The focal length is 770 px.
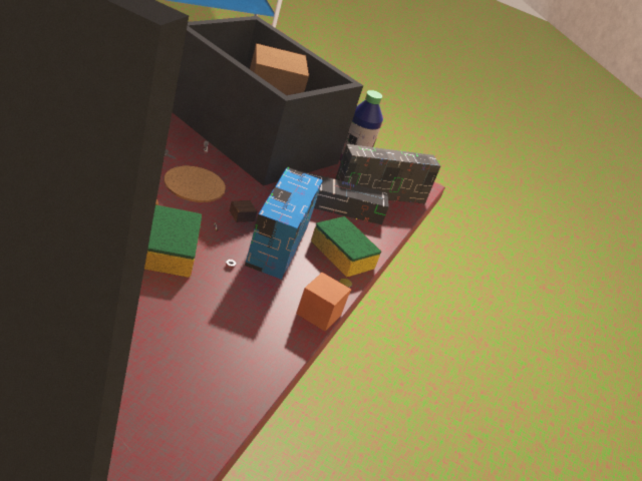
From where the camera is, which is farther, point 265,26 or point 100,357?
point 265,26

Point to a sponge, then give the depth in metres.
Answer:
(173, 241), 1.109 metres

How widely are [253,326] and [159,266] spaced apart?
16.1cm

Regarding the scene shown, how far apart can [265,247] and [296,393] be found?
0.910 m

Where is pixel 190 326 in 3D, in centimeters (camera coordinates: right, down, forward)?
(-17.6, 11.5, 103.8)

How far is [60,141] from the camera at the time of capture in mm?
359

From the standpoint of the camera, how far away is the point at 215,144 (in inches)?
56.31

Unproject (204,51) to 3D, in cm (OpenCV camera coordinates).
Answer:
(-20.9, -33.8, 138.2)

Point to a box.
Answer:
(281, 69)

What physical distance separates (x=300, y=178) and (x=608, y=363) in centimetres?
159.8

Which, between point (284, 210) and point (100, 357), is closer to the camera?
point (100, 357)

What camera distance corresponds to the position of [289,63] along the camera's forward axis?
4.574 feet

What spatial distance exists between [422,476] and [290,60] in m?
1.051

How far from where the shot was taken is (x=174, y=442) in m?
0.880

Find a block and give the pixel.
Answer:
(243, 210)

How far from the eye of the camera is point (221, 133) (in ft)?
4.626

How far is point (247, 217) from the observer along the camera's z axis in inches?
49.64

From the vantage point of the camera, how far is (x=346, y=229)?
125.8 centimetres

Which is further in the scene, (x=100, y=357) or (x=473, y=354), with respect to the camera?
(x=473, y=354)

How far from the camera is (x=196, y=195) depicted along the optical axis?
128.1cm
